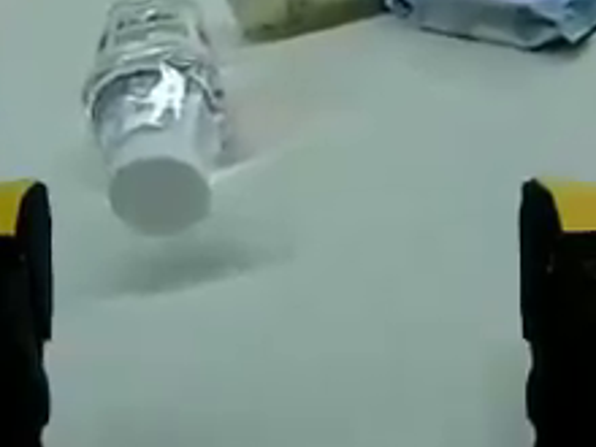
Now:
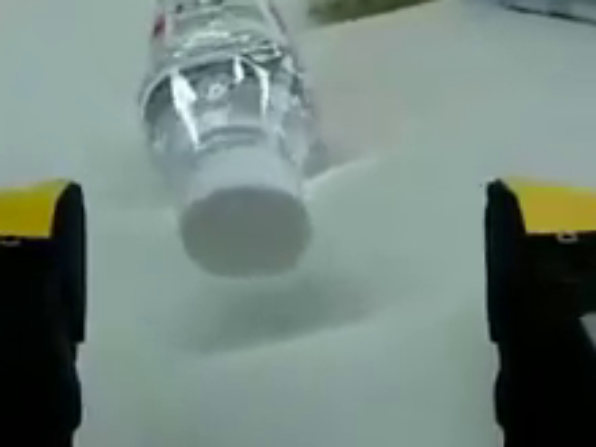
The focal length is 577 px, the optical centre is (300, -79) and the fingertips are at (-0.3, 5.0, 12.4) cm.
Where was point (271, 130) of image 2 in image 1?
[186, 123]
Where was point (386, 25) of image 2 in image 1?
[309, 44]
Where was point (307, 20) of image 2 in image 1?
[241, 39]
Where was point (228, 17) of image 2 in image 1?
[160, 32]
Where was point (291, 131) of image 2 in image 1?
[206, 128]
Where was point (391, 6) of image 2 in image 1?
[316, 27]
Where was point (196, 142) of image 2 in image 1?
[129, 129]
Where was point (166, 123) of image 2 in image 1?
[106, 121]
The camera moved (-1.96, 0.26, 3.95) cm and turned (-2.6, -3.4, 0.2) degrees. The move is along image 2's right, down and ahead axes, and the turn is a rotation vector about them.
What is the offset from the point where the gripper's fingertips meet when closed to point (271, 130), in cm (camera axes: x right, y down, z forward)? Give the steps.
Match in image 1: (186, 123)
Lens distortion: too large to triangulate
Estimated depth ≈ 14.6 cm
Right of the camera ≈ -0.8 cm
Down from the camera ≈ 5.6 cm
Offset = (right, down, depth) - fingertips = (-0.8, 5.6, 14.6) - (-0.3, 5.0, 12.4) = (-0.5, 0.6, 2.2) cm
Between the fingers? no
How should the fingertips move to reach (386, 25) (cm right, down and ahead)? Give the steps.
Match in image 1: (309, 44)
Lens distortion: small
Without the rotation = (309, 44) rotated by (2.6, 3.4, -0.2) degrees = (343, 17)
Parallax in x = 343 - 386 = -43 px
Pixels from centre = 343 - 300 = 43 px
Depth = (focal length * move right - pixels from centre * move ahead) / parallax = (577 * (-1.96) - 43 * 3.95) / (-43) = (-1130.92 - 169.85) / (-43) = -1300.77 / (-43) = 30.3 cm
Right of the camera ≈ 4.5 cm
Down from the camera ≈ 5.6 cm
Offset = (right, down, depth) - fingertips = (4.5, 5.6, 30.3) - (-0.3, 5.0, 12.4) = (4.8, 0.6, 17.9) cm
Between the fingers? no
